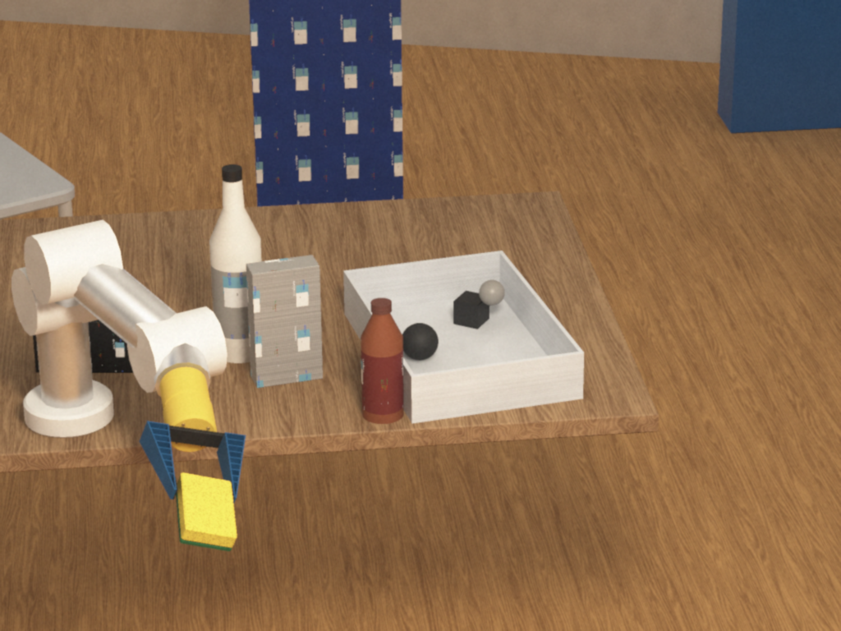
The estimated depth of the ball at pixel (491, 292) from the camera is 359 cm.
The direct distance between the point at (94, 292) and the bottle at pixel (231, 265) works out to 34 cm.
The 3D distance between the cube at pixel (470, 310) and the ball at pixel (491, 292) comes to 5 cm.
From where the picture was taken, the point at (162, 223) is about 401 cm away.
